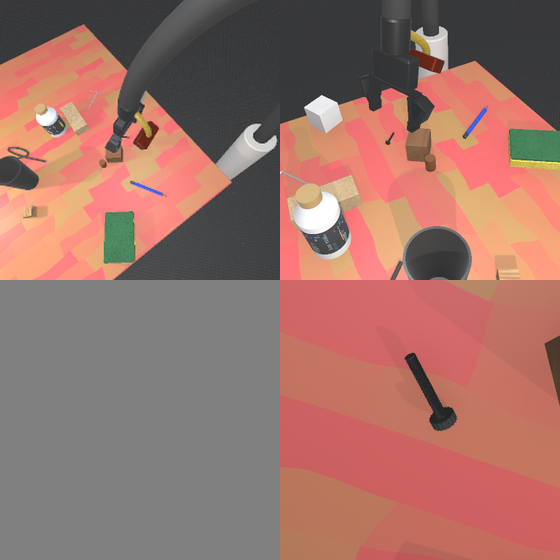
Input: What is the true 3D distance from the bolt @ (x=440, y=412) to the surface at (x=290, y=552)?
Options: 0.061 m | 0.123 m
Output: 0.123 m
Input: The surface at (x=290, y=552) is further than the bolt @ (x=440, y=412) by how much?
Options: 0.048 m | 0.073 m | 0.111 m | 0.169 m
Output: 0.073 m
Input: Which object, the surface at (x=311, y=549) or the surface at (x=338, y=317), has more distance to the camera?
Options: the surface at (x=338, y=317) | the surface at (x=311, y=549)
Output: the surface at (x=311, y=549)
